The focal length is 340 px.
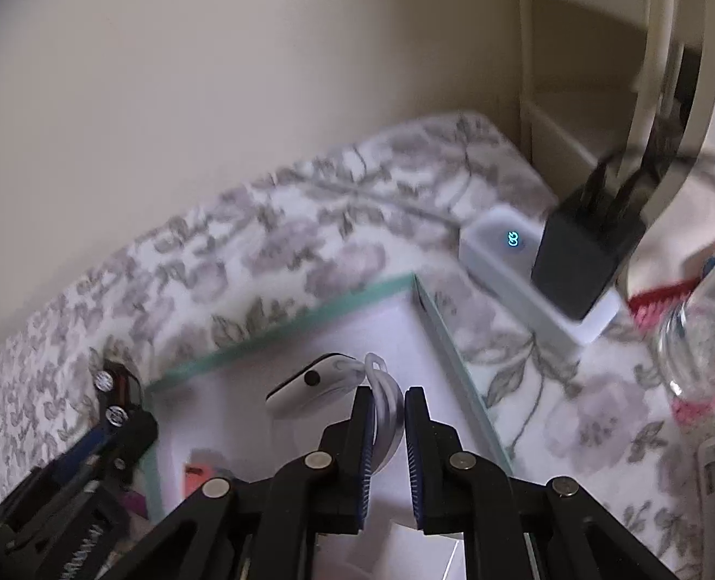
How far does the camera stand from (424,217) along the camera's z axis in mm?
268

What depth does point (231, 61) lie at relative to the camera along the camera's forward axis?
280 millimetres

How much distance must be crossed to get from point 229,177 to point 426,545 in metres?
0.419

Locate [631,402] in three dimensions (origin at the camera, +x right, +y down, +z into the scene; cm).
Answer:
(16.8, 6.8, 14.6)

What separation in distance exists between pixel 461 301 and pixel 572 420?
4.25 inches

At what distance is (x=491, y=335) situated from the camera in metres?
0.200

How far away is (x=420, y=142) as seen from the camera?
1.084 feet

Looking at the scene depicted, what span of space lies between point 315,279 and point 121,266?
31.5 centimetres

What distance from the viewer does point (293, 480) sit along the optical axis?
0.066 metres

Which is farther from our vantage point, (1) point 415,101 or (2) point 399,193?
(1) point 415,101

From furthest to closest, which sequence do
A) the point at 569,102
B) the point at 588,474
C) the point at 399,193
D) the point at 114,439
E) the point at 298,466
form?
1. the point at 569,102
2. the point at 399,193
3. the point at 588,474
4. the point at 114,439
5. the point at 298,466

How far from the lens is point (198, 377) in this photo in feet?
0.741

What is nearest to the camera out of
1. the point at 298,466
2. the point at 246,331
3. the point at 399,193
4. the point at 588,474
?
the point at 298,466

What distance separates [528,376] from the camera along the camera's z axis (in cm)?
17.9

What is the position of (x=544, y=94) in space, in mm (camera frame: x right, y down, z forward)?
(235, -261, 330)

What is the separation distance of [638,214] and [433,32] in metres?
0.309

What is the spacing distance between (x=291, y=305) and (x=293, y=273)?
3.1 centimetres

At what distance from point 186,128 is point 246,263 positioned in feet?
0.653

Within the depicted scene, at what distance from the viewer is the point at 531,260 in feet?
0.619

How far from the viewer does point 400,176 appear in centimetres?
30.7

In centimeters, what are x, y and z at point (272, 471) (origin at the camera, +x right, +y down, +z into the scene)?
(-5.6, 11.4, 18.6)

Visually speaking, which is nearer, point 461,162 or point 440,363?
point 440,363

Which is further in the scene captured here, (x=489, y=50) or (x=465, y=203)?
(x=489, y=50)
